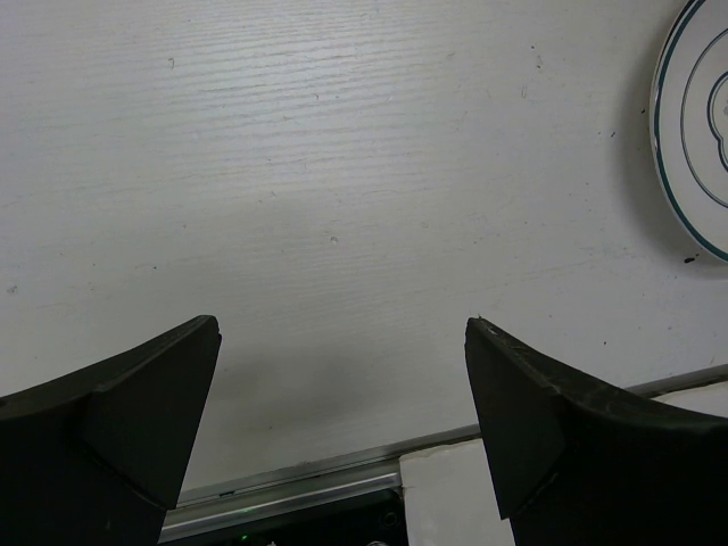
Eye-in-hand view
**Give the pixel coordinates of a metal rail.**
(319, 484)

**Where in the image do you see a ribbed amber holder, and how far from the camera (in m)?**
I don't see the ribbed amber holder anywhere in the frame.

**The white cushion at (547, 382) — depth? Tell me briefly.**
I can't spot any white cushion.

